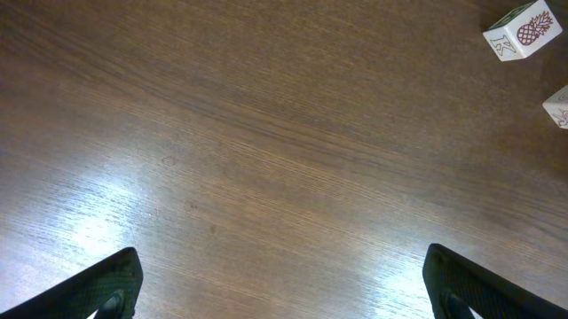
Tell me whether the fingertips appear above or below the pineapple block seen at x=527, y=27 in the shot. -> Below.
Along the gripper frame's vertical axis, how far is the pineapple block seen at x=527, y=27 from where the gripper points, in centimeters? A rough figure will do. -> Up by 7 cm.
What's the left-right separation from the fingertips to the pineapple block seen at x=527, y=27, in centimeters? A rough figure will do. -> Right by 18 cm.
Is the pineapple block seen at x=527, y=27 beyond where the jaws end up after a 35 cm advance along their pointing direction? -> No.
